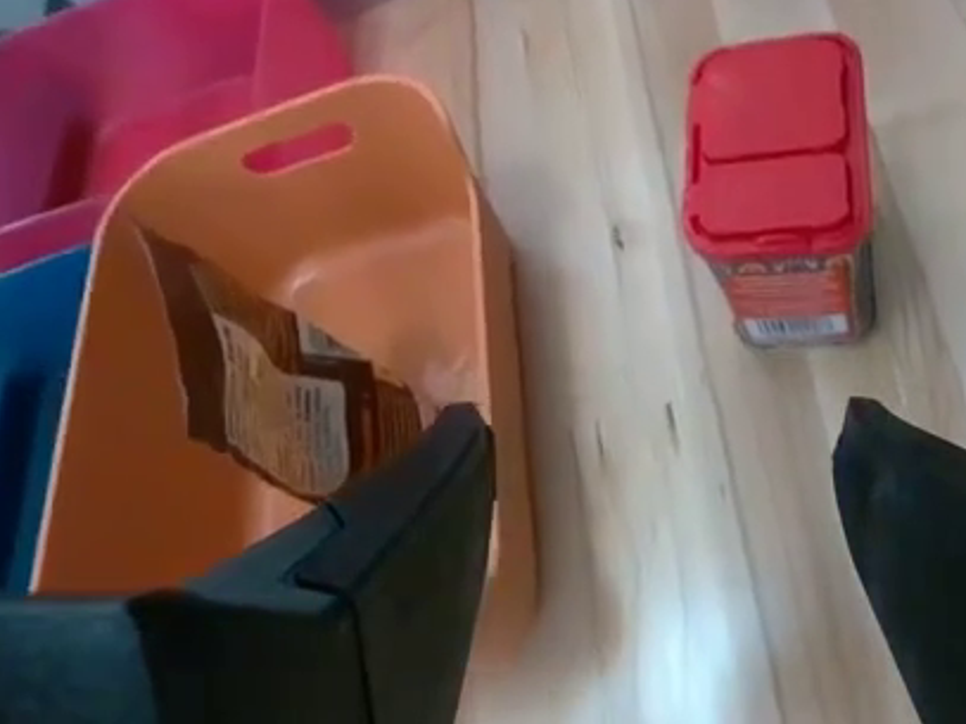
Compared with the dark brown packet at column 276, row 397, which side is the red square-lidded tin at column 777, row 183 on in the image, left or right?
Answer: Right.
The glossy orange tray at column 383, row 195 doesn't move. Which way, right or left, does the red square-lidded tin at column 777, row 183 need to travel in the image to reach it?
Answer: Left.
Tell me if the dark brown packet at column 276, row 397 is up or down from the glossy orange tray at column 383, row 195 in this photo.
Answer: Down.
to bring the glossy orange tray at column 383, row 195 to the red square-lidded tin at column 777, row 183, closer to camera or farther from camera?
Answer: Closer.
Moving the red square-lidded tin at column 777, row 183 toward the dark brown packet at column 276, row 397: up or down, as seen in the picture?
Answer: Down.
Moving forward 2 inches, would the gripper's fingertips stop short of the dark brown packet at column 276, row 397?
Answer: Yes.
